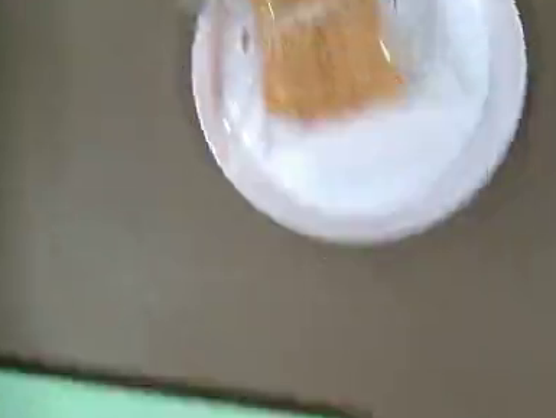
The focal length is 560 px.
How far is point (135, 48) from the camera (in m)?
0.337
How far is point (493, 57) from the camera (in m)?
0.308
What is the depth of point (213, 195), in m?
0.346
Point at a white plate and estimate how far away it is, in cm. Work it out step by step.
Position in the image: (442, 162)
Edges: (192, 68), (526, 68)
Span in pixels = 526 - 192 = 334 px
Actual span ≈ 18.7 cm
Distance from the camera = focal length * actual span / span in pixels = 560 * 18.7 / 334 = 31.4 cm
